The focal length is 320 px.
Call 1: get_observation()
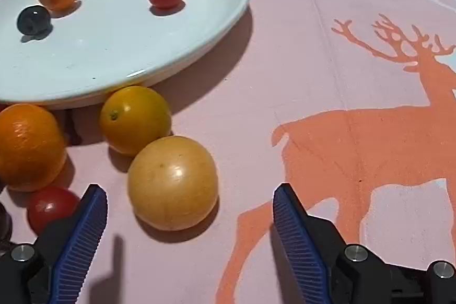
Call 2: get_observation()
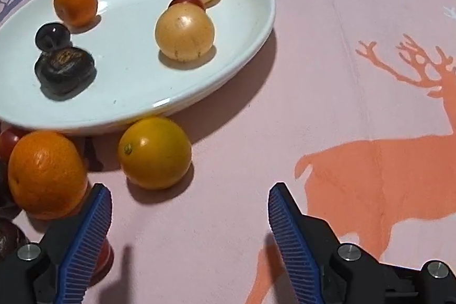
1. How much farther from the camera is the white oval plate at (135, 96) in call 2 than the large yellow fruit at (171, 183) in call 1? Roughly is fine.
8 cm
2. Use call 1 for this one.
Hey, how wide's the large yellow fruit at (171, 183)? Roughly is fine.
~4 cm
